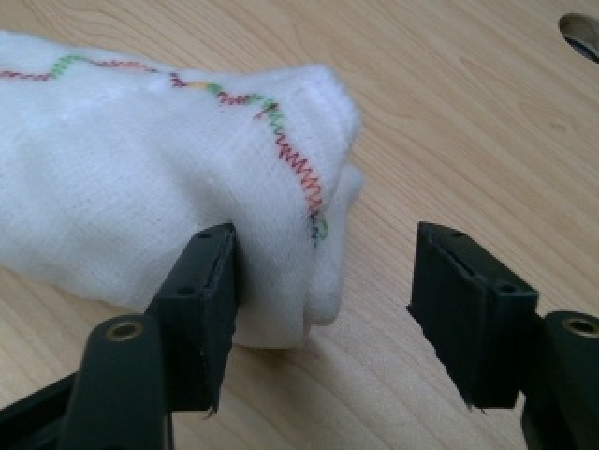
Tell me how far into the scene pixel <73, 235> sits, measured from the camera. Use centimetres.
9.4
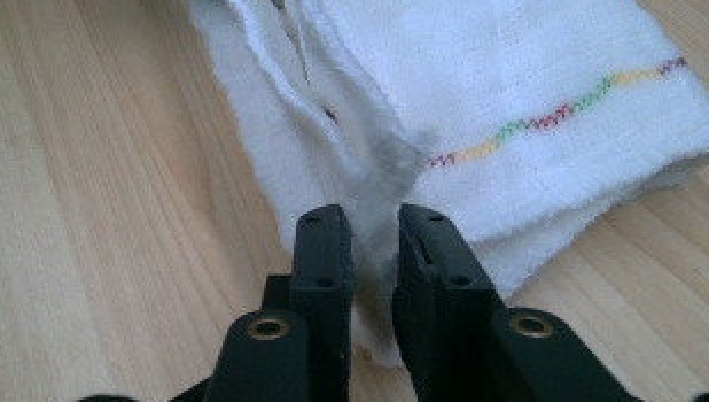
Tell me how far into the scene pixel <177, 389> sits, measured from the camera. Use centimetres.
12.1
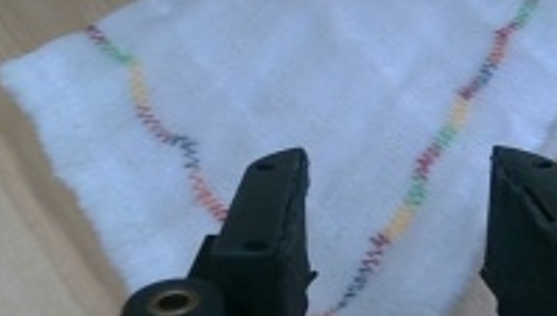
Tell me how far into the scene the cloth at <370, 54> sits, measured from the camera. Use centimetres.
19.9
